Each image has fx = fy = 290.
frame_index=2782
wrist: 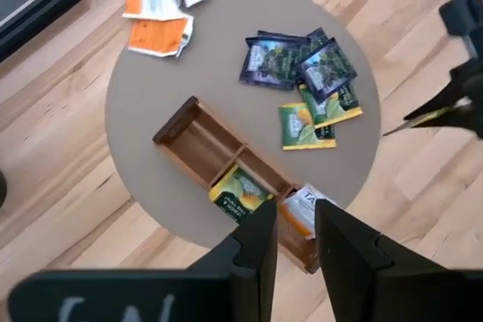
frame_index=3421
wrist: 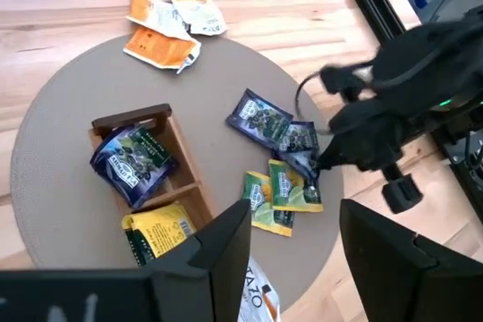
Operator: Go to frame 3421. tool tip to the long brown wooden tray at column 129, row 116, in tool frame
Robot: 14 cm left, then 1 cm up, then 16 cm forward.
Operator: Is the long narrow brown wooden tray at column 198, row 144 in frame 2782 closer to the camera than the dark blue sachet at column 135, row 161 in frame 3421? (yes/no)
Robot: No.
